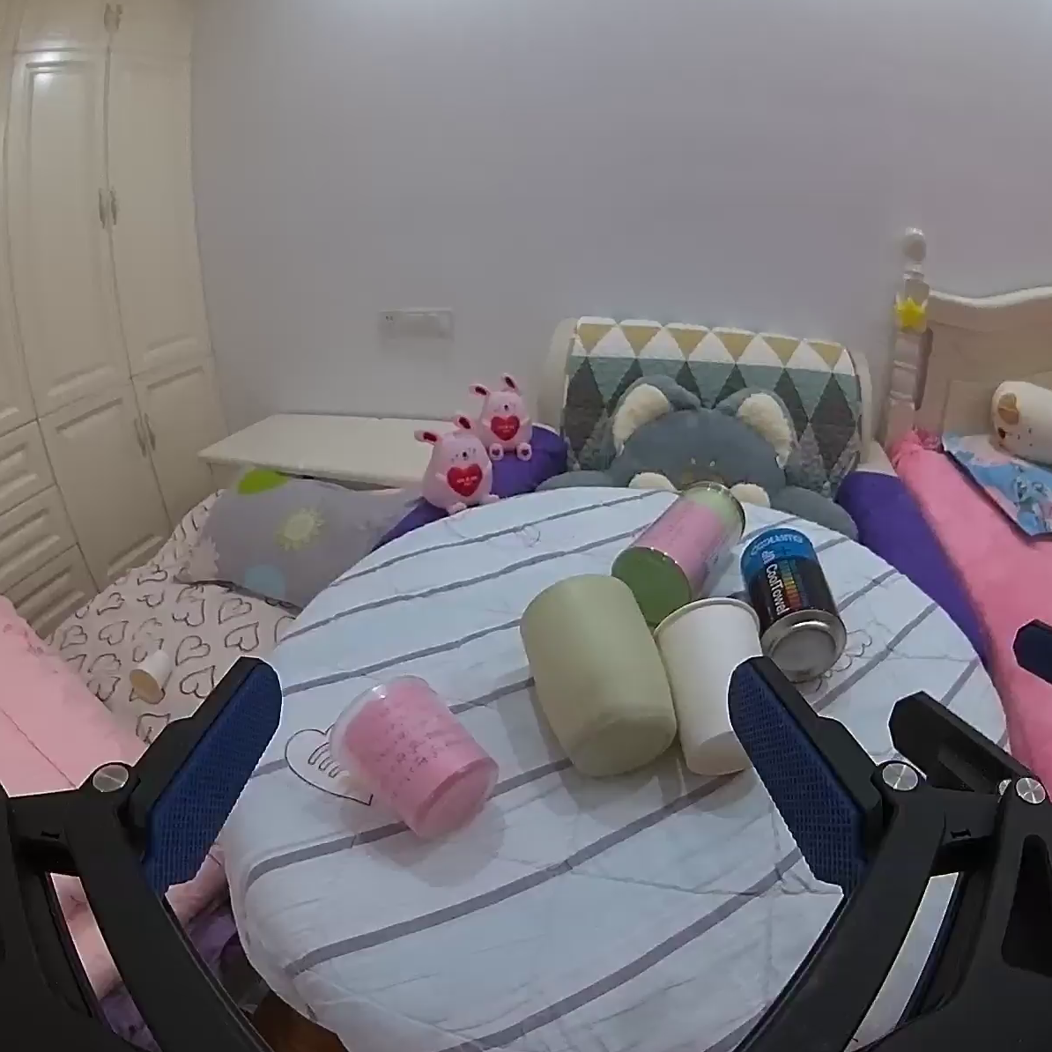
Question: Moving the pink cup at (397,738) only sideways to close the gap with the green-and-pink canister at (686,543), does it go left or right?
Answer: Right.

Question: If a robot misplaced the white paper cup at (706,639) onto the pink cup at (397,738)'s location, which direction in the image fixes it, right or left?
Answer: Right.

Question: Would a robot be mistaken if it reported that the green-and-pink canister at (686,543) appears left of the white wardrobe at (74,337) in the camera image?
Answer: Yes.

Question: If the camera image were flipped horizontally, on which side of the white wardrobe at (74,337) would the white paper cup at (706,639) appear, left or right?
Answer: Left.

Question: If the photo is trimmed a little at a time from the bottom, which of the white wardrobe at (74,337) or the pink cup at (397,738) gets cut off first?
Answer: The pink cup.

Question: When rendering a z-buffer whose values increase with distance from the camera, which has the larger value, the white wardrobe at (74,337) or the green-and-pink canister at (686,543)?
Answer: The white wardrobe.

